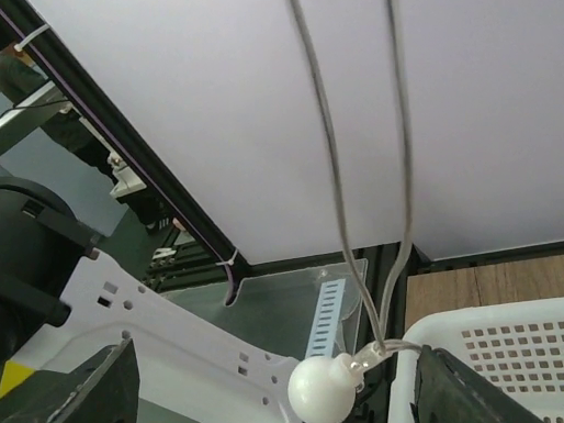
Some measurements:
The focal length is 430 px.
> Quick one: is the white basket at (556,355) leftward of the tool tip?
nope
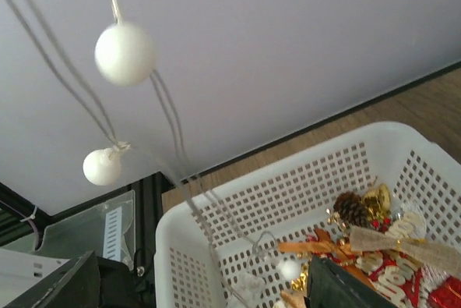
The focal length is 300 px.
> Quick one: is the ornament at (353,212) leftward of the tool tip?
nope
